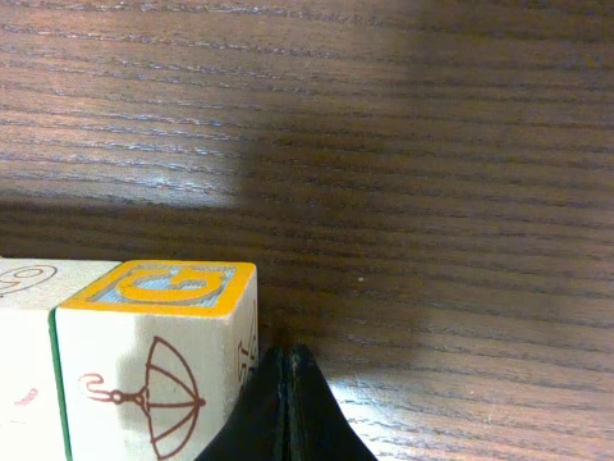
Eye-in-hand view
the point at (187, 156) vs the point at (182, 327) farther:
point at (187, 156)
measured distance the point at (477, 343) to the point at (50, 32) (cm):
11.4
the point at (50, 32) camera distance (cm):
8.3
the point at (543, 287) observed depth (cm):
9.2
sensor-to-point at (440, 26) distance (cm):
8.2
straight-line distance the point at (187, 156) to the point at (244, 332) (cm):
3.9
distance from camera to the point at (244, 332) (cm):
7.7
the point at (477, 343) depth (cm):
9.5
